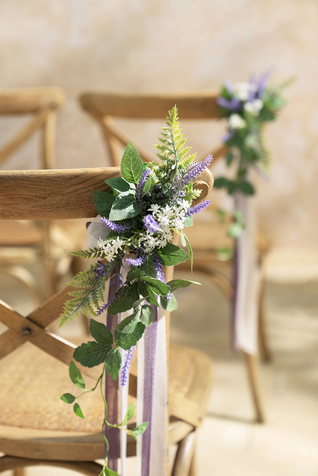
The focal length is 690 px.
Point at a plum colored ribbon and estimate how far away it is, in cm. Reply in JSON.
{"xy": [245, 280], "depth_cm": 175.5}
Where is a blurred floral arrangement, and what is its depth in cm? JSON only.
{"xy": [247, 134], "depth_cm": 169.1}
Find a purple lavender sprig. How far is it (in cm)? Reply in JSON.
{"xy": [127, 365], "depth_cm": 105.8}
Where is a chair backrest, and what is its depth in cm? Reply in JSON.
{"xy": [145, 111], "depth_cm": 179.7}
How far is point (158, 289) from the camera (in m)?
1.04
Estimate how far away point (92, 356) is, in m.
1.06
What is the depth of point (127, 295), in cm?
105.3
